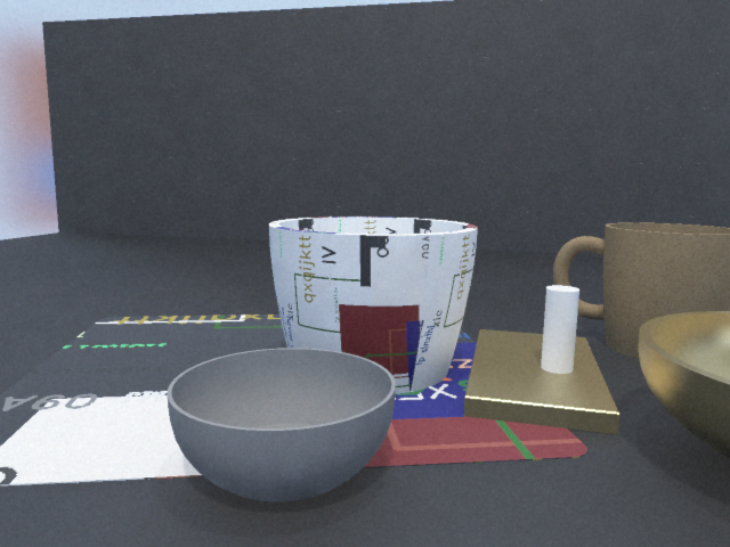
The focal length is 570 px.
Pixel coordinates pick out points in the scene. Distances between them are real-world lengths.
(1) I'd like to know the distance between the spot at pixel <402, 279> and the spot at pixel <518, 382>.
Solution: About 8 cm.
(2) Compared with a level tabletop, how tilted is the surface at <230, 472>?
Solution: About 70 degrees.
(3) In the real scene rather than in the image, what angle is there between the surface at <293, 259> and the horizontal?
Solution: About 85 degrees.
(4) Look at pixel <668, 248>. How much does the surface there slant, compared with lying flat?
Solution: About 89 degrees.
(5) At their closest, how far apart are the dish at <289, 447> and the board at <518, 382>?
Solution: About 5 cm.
